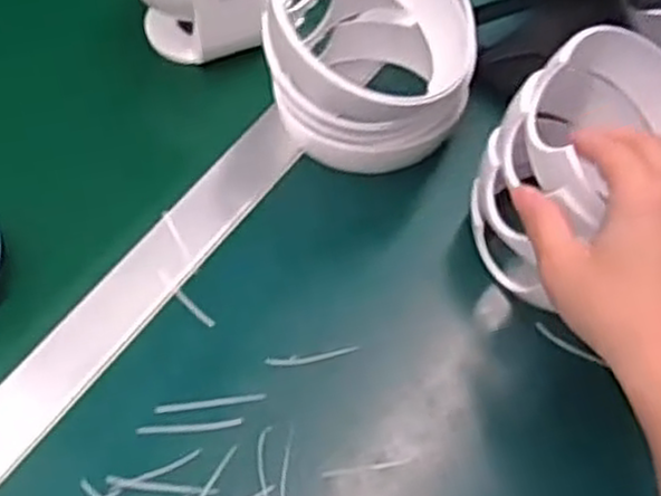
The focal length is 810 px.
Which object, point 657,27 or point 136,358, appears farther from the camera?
point 657,27

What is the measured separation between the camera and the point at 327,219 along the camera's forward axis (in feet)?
1.64

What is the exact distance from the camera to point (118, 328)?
432 mm

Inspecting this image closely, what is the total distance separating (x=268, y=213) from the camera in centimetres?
49.1

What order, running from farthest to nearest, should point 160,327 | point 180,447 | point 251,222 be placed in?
point 251,222 → point 160,327 → point 180,447

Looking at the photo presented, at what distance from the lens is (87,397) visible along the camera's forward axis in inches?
16.20

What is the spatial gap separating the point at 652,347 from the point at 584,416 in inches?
4.03

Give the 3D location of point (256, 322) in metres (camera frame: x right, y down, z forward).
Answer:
(-0.042, 0.042, 0.445)

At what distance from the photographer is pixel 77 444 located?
39.4 cm

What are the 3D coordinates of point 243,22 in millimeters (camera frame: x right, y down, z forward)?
(-59, -146, 543)

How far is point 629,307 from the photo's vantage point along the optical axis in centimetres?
33.6

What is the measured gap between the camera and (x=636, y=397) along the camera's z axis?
334mm

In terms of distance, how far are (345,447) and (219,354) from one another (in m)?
0.08

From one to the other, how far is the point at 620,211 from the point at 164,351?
9.15 inches

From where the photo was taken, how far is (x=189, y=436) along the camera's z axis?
0.40 metres

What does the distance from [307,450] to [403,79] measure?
28.5cm

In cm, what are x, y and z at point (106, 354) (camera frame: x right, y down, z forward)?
(-12.2, 5.8, 42.3)

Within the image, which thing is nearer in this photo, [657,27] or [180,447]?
[180,447]

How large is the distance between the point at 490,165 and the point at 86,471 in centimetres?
25.9

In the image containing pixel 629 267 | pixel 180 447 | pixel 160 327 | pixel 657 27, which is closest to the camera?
pixel 629 267

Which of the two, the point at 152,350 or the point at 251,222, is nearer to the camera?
the point at 152,350

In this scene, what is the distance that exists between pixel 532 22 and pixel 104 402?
39.1 cm

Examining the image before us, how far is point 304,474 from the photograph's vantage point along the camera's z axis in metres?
0.39
